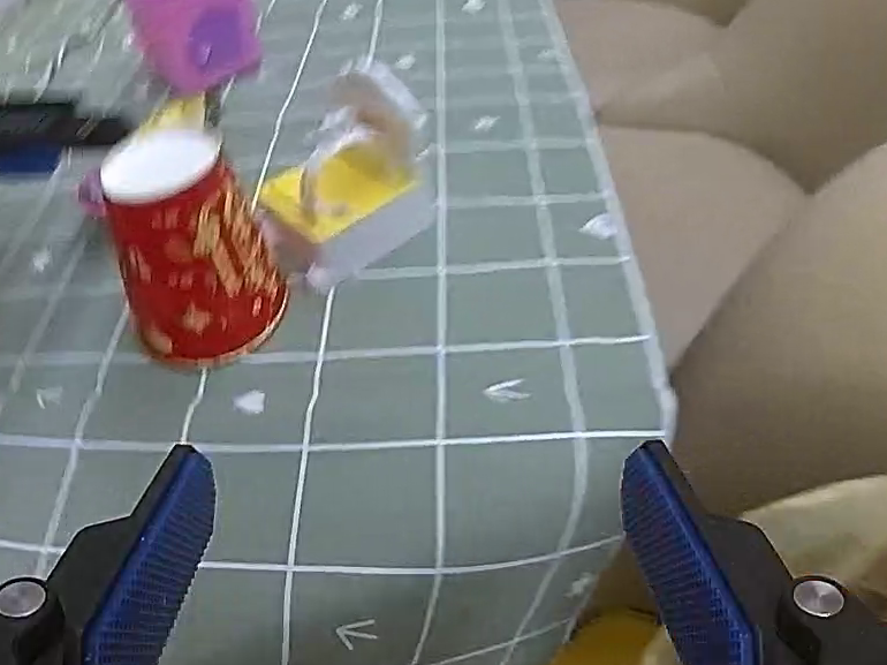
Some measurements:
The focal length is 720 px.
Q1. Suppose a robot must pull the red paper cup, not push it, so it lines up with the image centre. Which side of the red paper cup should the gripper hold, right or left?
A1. right

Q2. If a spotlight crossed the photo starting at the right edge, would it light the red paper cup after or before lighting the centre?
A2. after

